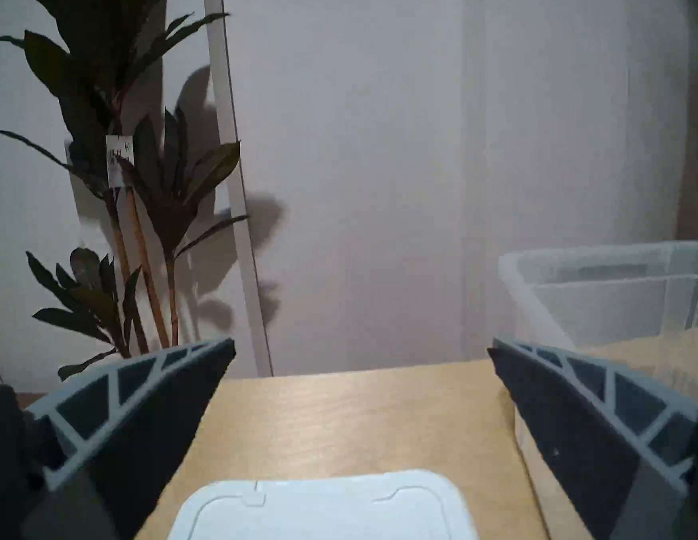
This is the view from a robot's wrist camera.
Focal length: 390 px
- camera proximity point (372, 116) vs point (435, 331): Point (372, 116)
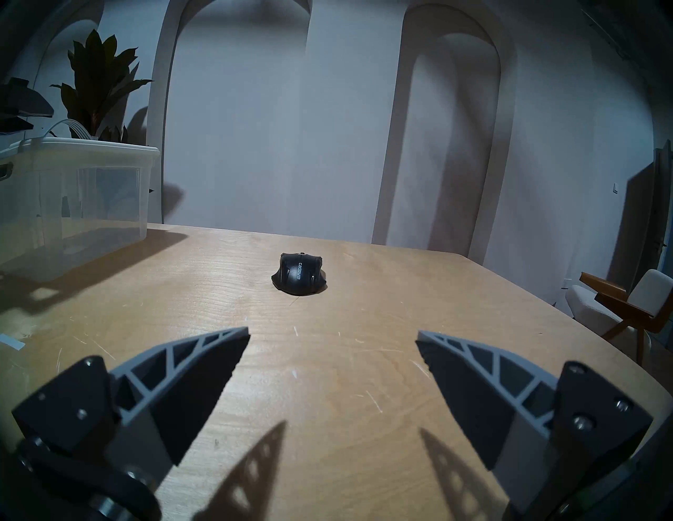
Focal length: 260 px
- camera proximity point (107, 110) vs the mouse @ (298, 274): The mouse @ (298, 274)
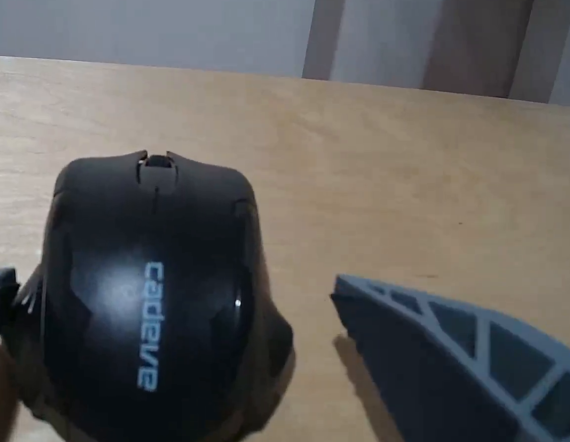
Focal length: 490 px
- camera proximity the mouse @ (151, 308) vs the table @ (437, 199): The mouse
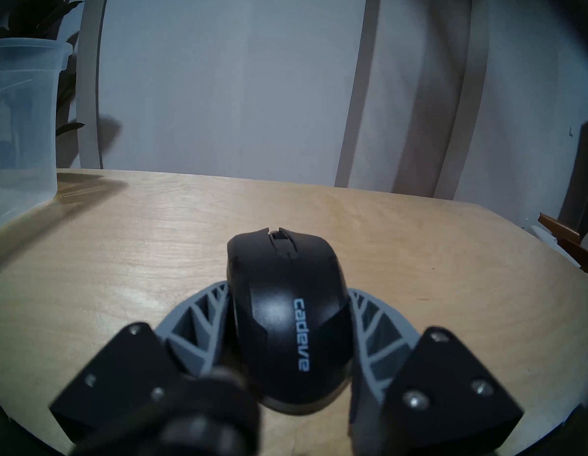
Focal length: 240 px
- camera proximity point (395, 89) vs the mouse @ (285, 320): The mouse @ (285, 320)
